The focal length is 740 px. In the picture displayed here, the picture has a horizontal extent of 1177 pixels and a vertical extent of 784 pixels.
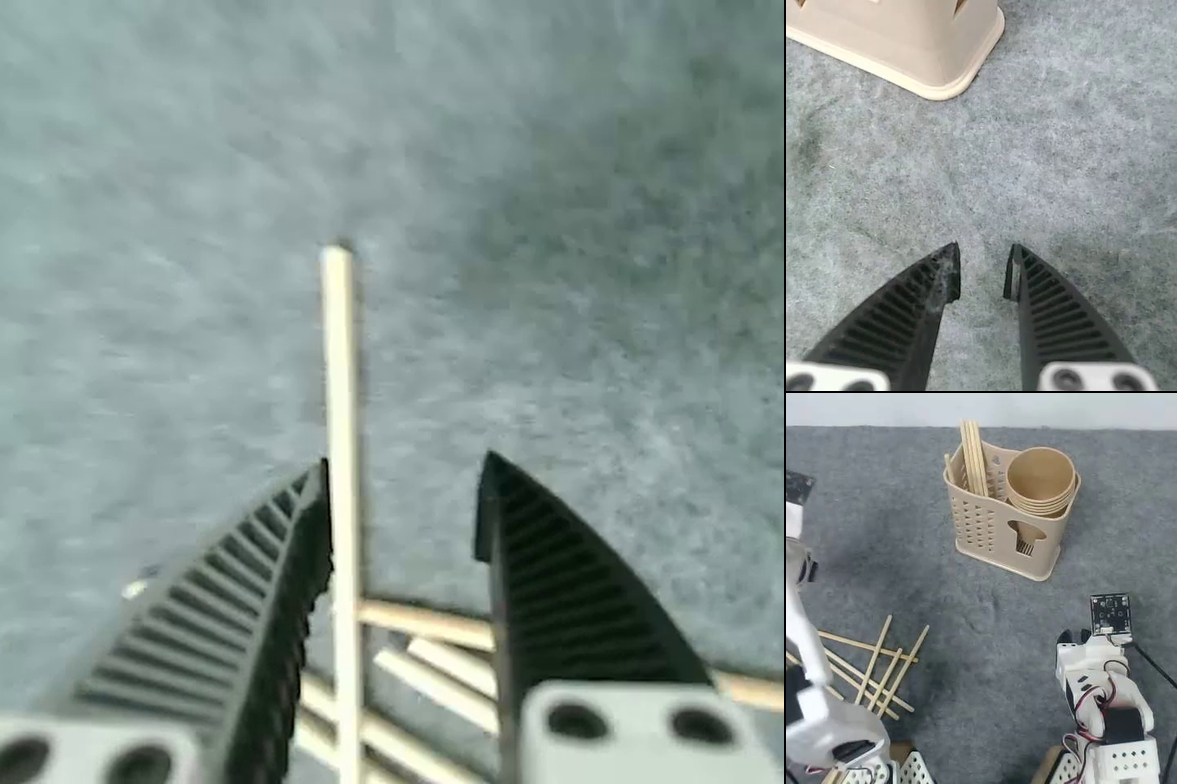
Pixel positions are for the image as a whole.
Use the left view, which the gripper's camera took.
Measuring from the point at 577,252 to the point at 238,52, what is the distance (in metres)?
0.107

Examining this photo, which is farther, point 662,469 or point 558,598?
point 662,469

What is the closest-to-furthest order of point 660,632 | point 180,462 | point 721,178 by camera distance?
1. point 660,632
2. point 721,178
3. point 180,462

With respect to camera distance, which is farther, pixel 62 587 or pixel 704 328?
pixel 62 587

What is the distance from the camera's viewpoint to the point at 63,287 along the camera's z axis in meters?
0.222

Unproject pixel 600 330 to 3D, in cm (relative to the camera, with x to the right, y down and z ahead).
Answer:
(5.0, -1.5, 17.8)

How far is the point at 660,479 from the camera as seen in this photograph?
0.579 ft

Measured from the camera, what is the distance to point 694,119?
0.556 ft

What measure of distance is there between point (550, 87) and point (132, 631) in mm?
153

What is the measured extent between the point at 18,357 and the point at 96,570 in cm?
6.9

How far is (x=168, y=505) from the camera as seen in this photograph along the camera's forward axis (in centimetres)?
21.5

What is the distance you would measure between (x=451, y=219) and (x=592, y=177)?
0.035 meters

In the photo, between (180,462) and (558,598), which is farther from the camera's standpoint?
(180,462)

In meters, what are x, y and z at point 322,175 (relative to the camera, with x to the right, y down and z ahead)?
(-0.018, -0.057, 0.196)

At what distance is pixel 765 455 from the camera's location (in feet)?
0.558

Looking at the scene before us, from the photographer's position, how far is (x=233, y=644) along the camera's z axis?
0.089 meters

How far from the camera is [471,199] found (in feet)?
0.607

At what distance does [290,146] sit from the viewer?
0.651 ft

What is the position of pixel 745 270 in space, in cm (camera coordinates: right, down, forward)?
(8.1, -2.8, 16.8)

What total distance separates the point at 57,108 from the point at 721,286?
190 mm

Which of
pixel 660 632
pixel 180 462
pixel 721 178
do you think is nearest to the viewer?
pixel 660 632

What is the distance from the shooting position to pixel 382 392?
0.638 ft
